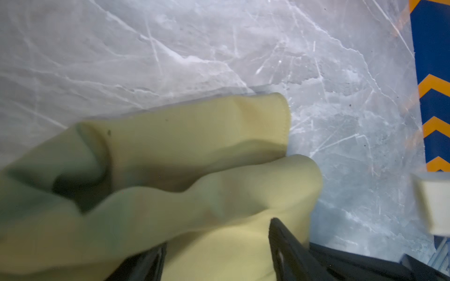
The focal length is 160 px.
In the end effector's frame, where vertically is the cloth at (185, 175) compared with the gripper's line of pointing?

up by 1.2 centimetres

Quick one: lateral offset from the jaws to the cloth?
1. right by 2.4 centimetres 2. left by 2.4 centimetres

2

